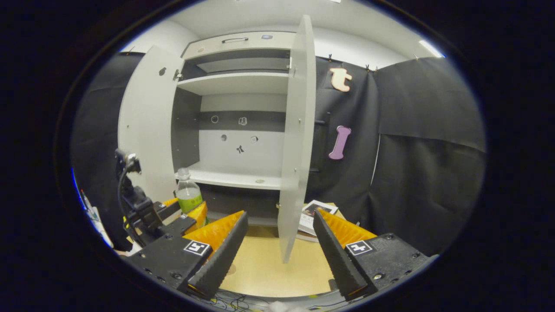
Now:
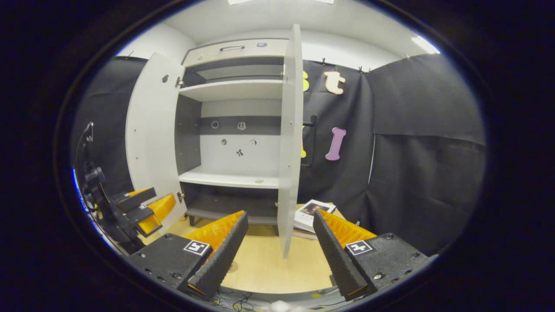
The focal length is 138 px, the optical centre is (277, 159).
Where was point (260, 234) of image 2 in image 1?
[259, 235]
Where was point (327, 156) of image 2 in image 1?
[330, 155]
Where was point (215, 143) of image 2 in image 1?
[215, 139]
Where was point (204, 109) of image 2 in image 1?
[203, 103]
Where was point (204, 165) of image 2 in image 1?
[202, 162]
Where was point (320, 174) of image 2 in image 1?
[322, 174]
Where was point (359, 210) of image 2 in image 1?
[360, 212]
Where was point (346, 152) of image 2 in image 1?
[350, 151]
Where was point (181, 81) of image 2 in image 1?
[180, 74]
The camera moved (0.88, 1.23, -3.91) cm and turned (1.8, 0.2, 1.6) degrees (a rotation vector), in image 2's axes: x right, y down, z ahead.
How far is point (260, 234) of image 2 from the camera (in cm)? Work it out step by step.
In image 1: (259, 235)
Lens distortion: too large to triangulate
Depth by eye: about 63.7 cm
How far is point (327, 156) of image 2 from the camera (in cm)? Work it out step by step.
In image 1: (330, 155)
Lens distortion: small
Without the rotation = (330, 155) rotated by (-1.8, -0.2, -1.6) degrees = (329, 158)
Disparity in x = 329 - 327 = 2 px, too small to triangulate
Depth by eye: about 102.5 cm
